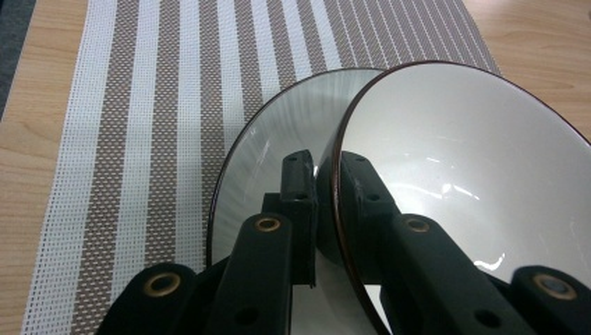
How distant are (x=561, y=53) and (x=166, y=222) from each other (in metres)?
0.385

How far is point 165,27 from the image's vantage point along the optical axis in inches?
6.98

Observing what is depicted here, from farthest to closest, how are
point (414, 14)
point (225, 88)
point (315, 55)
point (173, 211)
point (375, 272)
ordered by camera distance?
point (414, 14), point (315, 55), point (225, 88), point (173, 211), point (375, 272)

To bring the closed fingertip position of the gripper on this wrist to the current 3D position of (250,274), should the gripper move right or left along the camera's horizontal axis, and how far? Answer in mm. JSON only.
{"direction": "left", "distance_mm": 18}

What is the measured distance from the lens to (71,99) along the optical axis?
14.3 cm

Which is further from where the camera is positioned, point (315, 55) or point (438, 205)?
point (315, 55)

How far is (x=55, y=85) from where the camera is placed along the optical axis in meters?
0.144

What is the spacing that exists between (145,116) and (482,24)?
304 millimetres

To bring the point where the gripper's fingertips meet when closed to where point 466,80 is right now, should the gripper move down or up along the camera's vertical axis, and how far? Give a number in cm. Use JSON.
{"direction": "up", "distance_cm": 3.5}

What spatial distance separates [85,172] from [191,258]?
61 mm

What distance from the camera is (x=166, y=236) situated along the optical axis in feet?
0.421

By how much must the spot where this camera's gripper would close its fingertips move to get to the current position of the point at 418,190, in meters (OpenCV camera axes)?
(0.051, 0.003, 0.034)

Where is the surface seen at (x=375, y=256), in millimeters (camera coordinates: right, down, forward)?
(20, 22, 76)

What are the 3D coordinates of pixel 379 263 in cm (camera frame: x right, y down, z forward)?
(2.0, 2.3, 7.3)

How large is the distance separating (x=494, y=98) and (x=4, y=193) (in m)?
0.185

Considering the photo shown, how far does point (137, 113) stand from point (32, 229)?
6.5 cm

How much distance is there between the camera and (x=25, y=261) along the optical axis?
0.366 ft

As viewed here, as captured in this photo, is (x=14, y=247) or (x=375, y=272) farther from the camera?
(x=14, y=247)

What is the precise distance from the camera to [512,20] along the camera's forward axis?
30.1 centimetres

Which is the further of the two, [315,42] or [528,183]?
[315,42]

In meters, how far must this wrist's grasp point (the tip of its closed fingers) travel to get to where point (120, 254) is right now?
0.085

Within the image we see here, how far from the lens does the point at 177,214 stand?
134mm

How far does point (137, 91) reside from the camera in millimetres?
154

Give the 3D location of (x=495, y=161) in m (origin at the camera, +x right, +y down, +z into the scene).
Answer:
(0.078, -0.003, 0.118)

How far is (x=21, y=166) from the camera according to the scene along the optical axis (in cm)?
12.5

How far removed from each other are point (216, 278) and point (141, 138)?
4.06 inches

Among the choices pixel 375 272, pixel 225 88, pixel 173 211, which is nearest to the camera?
pixel 375 272
